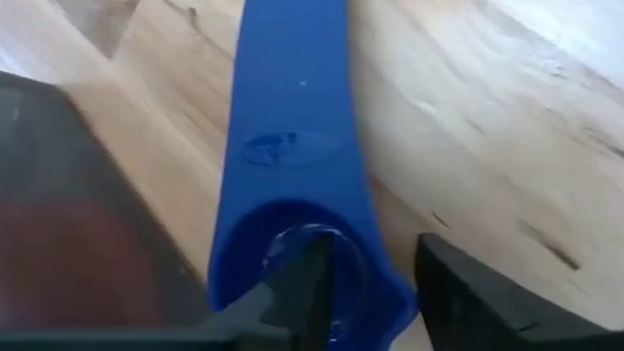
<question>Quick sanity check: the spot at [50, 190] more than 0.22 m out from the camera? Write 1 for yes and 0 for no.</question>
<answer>0</answer>
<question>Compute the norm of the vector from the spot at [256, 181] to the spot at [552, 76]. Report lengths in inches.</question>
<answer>3.2 in</answer>
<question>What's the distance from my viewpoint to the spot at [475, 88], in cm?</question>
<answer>9.9 cm</answer>
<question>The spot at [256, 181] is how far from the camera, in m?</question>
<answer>0.112 m</answer>
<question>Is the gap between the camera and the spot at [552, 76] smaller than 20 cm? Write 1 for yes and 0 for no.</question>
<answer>1</answer>
